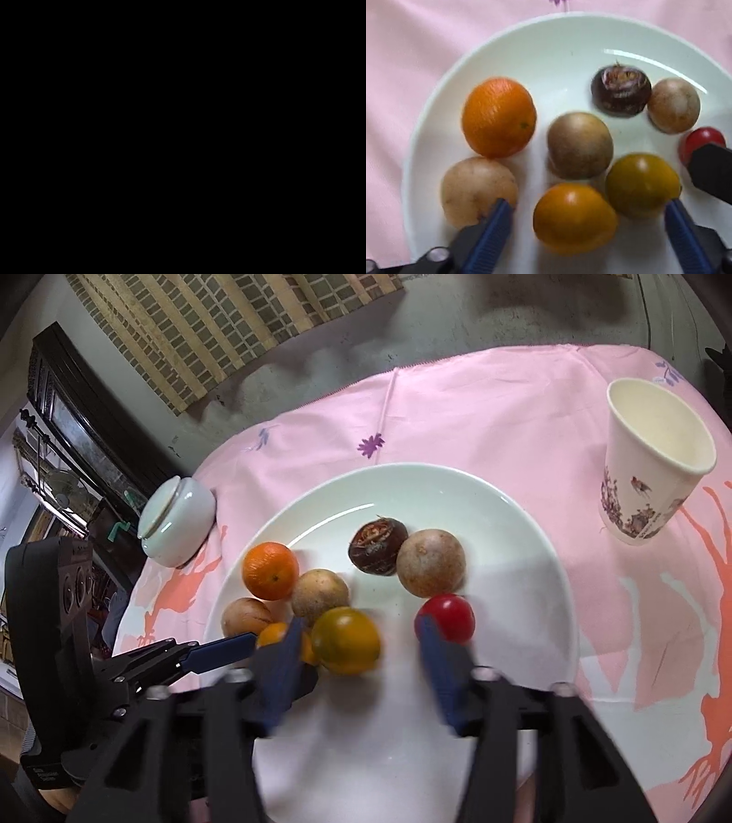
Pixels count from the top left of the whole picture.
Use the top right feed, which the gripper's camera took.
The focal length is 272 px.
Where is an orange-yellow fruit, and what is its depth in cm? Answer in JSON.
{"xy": [573, 219], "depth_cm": 11.5}
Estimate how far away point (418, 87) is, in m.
0.17
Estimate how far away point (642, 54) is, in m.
0.21
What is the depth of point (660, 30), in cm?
21.1
